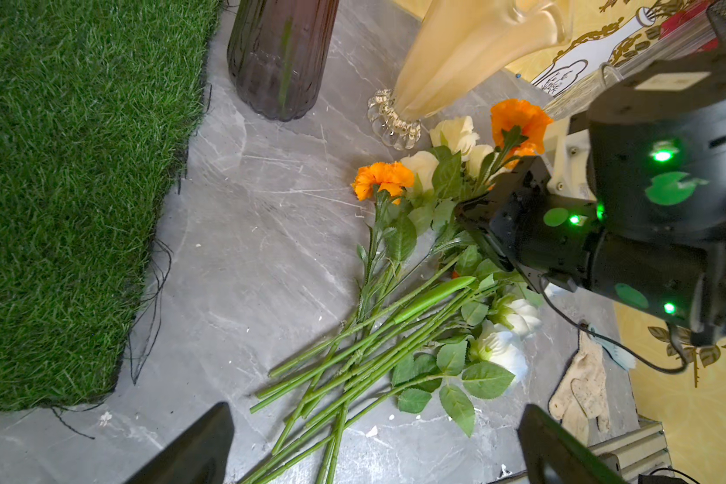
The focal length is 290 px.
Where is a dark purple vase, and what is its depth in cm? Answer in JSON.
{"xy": [280, 39], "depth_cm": 26.9}
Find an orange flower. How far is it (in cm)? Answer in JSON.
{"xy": [390, 177], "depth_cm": 35.6}
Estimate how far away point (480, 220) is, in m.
0.221
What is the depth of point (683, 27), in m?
0.602
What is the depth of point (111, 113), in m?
0.261
